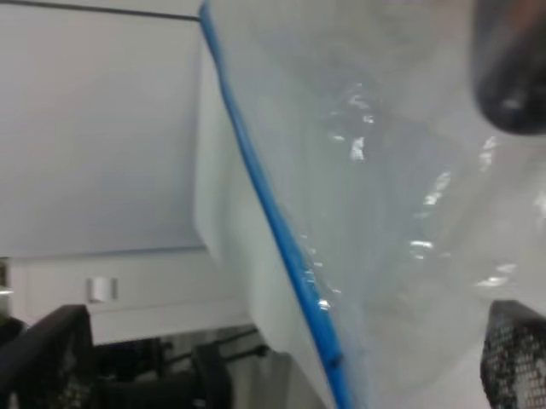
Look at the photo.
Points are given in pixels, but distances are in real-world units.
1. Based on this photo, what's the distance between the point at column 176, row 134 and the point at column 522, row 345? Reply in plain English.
Around 0.788 meters.
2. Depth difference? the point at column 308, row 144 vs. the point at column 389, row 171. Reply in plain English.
0.107 meters more distance.
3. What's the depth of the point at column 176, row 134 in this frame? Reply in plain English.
Around 0.848 meters.
